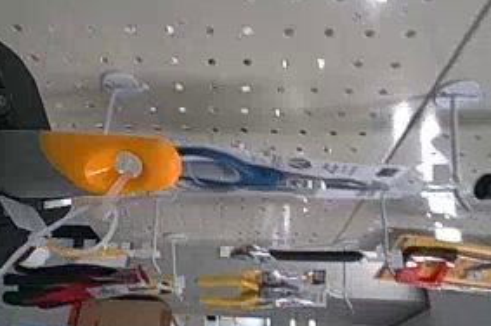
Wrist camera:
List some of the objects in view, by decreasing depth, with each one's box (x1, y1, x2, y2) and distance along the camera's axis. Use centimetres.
1. yellow packaged tool: [198, 271, 326, 310]; 57.5 cm
2. red black pliers: [2, 264, 151, 309]; 56.2 cm
3. black tool handle: [16, 264, 118, 277]; 55.9 cm
4. black tool handle: [403, 246, 458, 262]; 54.1 cm
5. black tool handle: [269, 250, 364, 262]; 42.9 cm
6. black handled tool: [231, 244, 364, 262]; 41.9 cm
7. white pegboard hook: [102, 73, 149, 134]; 32.7 cm
8. white pegboard hook: [434, 82, 484, 213]; 31.3 cm
9. blue handled pliers: [179, 147, 370, 191]; 28.4 cm

